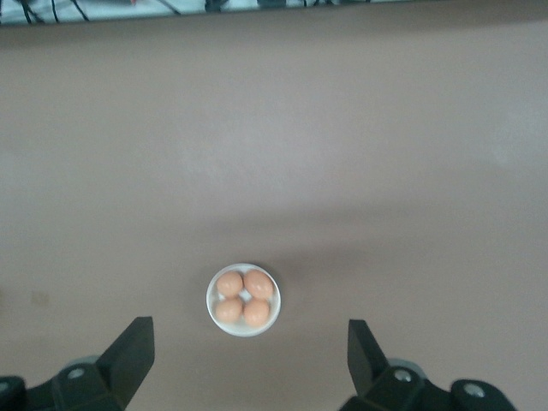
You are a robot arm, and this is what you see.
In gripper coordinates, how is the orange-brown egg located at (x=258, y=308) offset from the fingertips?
1.5 centimetres to the left / 14.9 centimetres down / 36.2 centimetres forward

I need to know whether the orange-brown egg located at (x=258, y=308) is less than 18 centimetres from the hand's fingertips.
No

